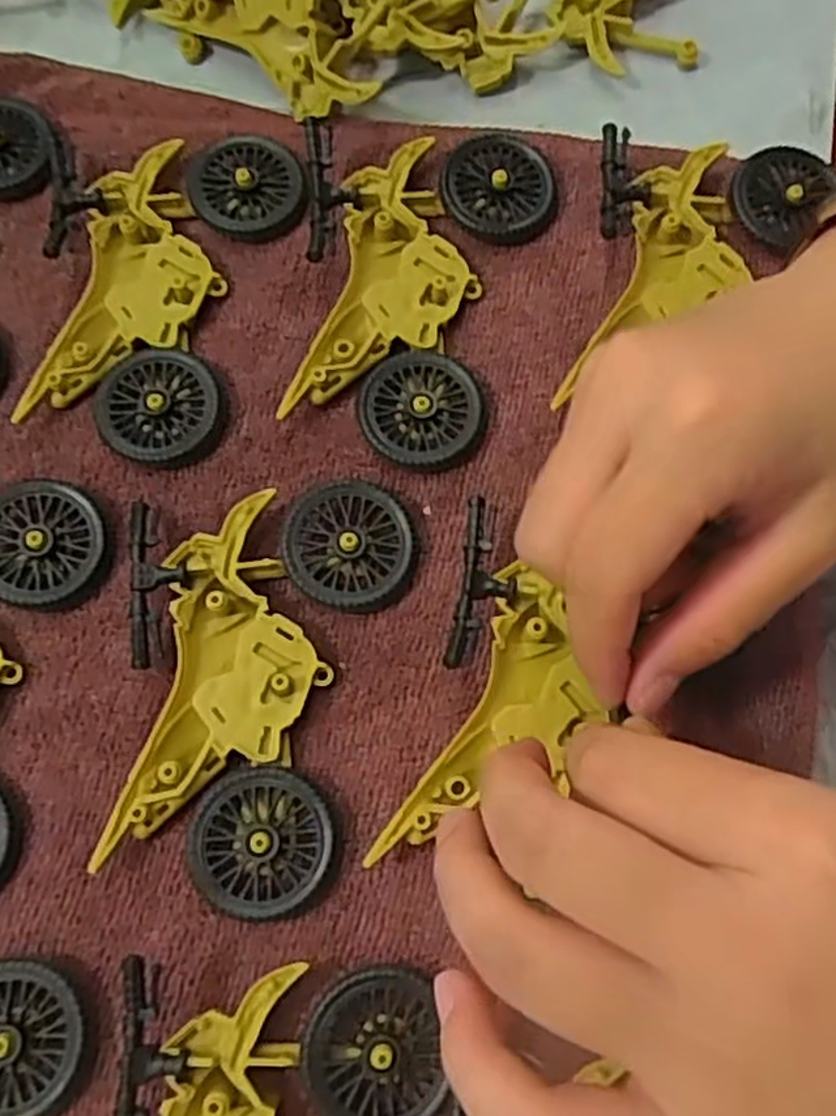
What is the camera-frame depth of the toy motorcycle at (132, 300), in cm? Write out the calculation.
Edge pixels: (163, 141), (71, 405)
Actual span parallel to the image plane ≈ 8.9 cm
Apparent span = √((163 - 71)² + (405 - 141)²) = 280 px
Focal length ≈ 870 px
Distance = focal length · actual span / apparent span = 870 · 8.9 / 280 = 27.7 cm
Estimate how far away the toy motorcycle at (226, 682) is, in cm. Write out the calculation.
Edge pixels: (275, 491), (89, 874)
Actual span parallel to the image plane ≈ 11.6 cm
Apparent span = √((275 - 89)² + (874 - 491)²) = 426 px
Distance = focal length · actual span / apparent span = 870 · 11.6 / 426 = 23.7 cm
